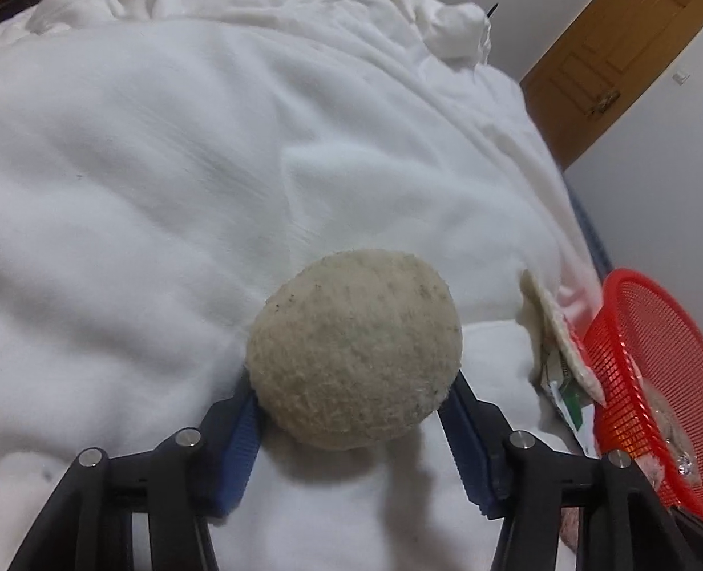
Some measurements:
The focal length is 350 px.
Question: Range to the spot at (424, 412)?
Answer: About 0.088m.

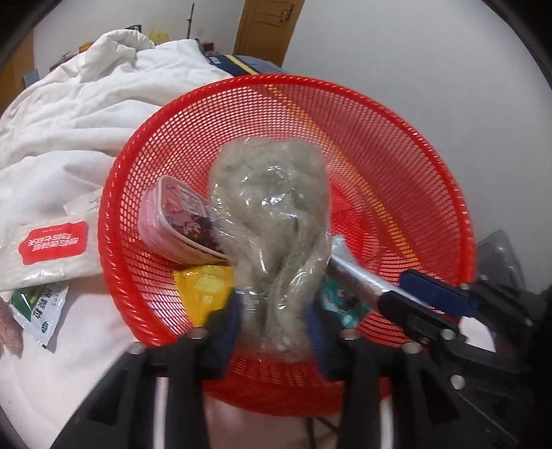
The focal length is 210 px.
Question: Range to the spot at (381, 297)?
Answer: About 0.108m.

